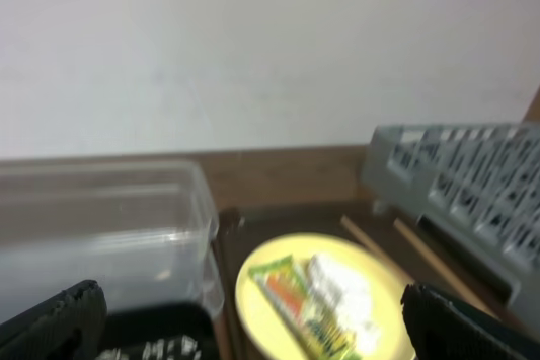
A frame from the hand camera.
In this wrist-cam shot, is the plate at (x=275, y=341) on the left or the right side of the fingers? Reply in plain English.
Going by the photo, right.

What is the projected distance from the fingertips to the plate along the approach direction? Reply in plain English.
It's 13.7 cm.

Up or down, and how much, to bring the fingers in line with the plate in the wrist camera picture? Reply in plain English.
Just 19.2 cm down.

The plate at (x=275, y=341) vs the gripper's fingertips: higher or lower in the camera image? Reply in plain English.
In the camera image, the plate at (x=275, y=341) appears lower than the gripper's fingertips.

